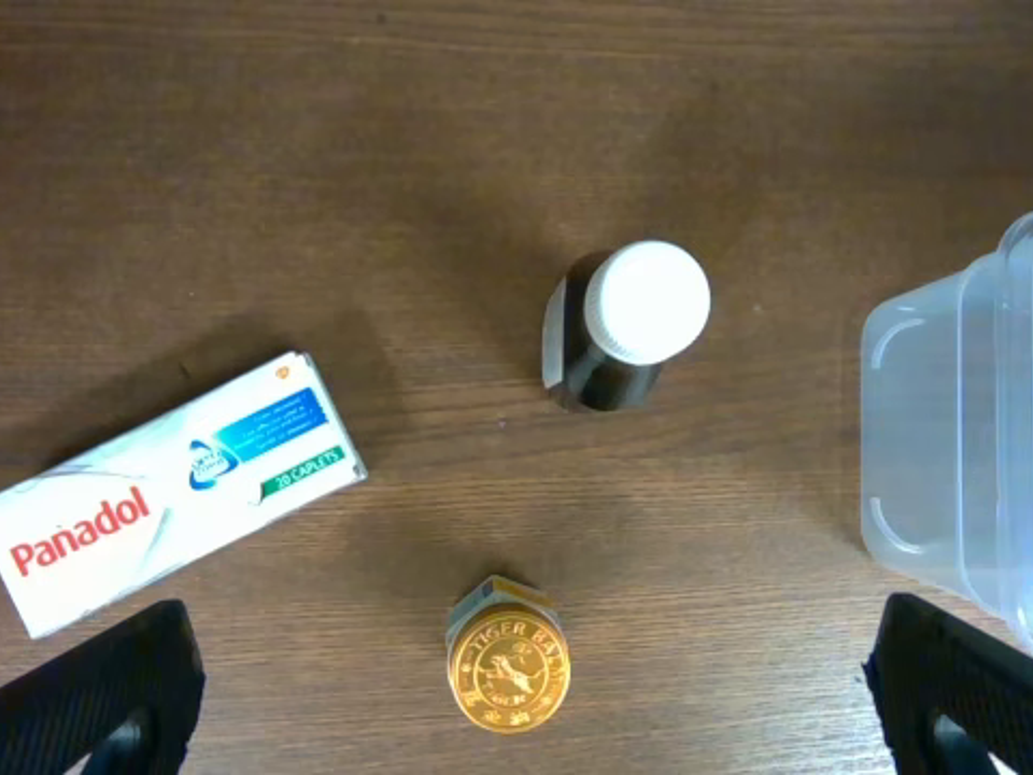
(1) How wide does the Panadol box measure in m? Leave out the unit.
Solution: 0.049
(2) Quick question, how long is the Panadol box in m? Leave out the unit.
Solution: 0.123
